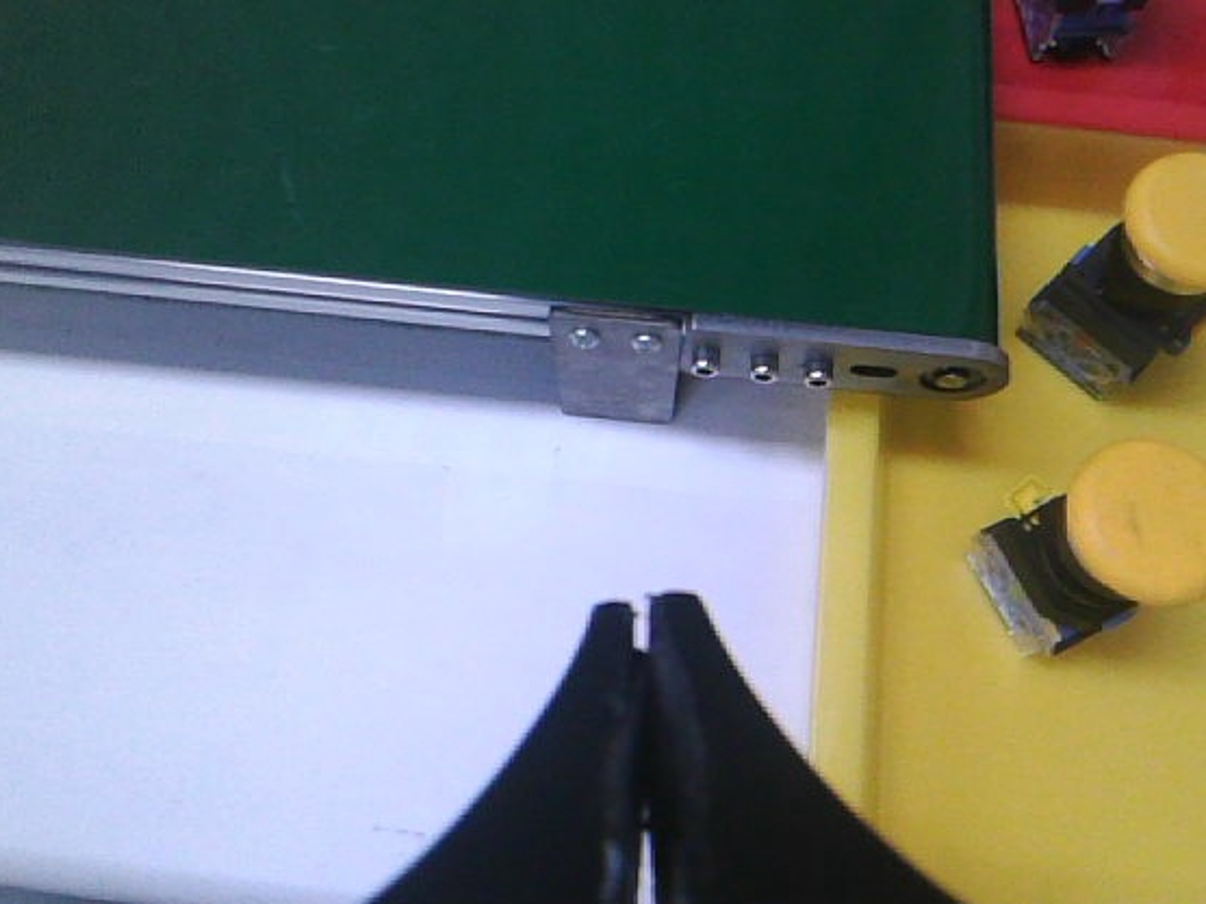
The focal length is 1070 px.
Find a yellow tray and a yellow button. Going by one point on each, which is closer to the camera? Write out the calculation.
Yellow tray: pixel (1139, 783), depth ≈ 28.8 cm
Yellow button: pixel (1155, 530), depth ≈ 23.7 cm
Comparison: 23.7 < 28.8
Closer to the camera: yellow button
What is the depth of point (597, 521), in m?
0.31
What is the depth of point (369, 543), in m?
0.31
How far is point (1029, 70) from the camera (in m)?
0.37
